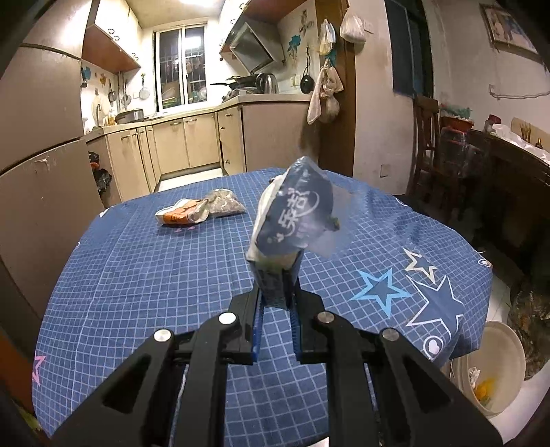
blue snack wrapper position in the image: (292, 220)
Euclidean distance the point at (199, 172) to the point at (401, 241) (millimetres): 2608
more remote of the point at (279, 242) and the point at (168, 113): point at (168, 113)
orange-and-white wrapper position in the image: (180, 215)
